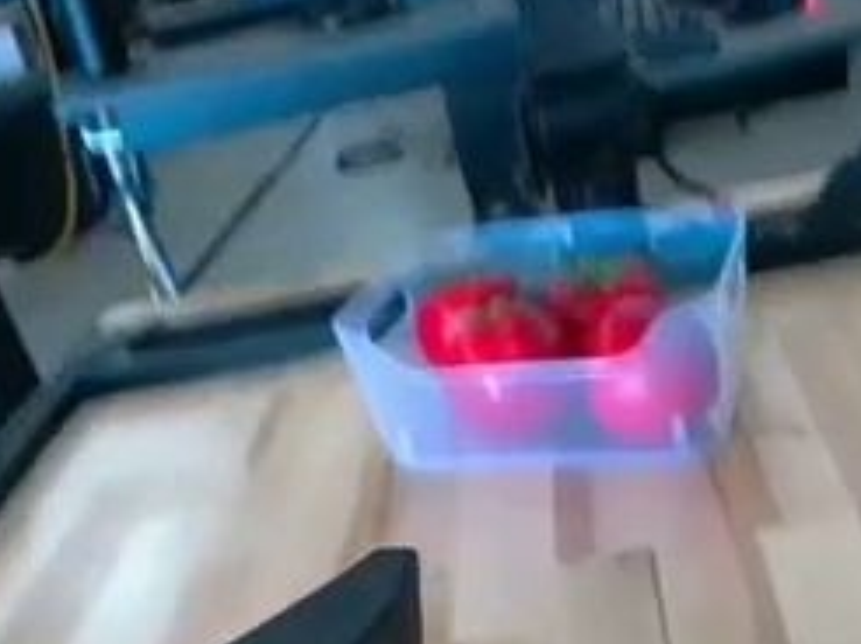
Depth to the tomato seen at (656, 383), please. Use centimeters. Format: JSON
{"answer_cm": 52.7}
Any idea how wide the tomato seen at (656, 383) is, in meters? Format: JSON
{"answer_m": 0.062}
